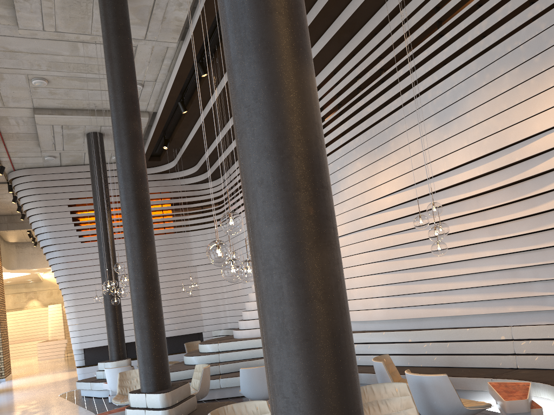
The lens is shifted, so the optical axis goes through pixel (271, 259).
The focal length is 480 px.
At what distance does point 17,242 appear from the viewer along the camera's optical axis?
24.5 metres

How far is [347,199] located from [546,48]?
12.2ft

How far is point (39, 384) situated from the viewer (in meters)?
14.1

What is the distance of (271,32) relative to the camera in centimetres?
189

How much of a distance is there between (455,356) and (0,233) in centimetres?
2142

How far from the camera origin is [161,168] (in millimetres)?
14110

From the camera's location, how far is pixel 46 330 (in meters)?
29.7

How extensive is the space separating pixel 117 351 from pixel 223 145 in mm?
5569

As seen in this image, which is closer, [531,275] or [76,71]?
[531,275]

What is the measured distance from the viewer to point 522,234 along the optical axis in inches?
209

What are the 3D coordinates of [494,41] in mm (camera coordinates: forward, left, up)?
(4936, -2311, 2255)

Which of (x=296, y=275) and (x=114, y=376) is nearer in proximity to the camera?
(x=296, y=275)

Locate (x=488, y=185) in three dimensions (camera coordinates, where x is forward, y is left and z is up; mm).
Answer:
(5337, -2432, 823)

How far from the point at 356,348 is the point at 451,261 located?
228 cm

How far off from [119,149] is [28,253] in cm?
2153

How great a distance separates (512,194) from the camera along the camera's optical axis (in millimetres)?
5171

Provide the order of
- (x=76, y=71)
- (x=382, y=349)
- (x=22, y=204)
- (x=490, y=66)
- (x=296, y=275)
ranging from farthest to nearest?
(x=22, y=204), (x=76, y=71), (x=382, y=349), (x=490, y=66), (x=296, y=275)

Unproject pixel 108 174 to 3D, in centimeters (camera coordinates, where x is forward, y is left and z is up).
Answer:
(1390, 475, 247)

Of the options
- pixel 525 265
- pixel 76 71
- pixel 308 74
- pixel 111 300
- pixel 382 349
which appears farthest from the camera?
pixel 111 300

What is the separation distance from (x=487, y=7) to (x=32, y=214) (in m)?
12.6

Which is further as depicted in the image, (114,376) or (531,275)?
(114,376)

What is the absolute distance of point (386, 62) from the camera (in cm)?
666

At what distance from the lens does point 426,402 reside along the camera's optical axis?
4.46 m
